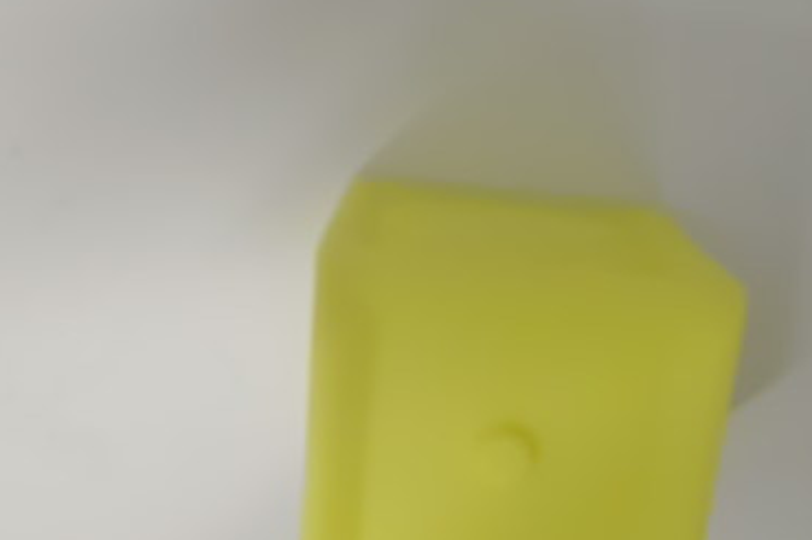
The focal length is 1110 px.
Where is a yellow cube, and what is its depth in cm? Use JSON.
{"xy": [525, 356], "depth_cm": 14.3}
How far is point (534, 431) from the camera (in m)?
0.146
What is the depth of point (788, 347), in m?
0.197
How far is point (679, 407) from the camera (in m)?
0.145
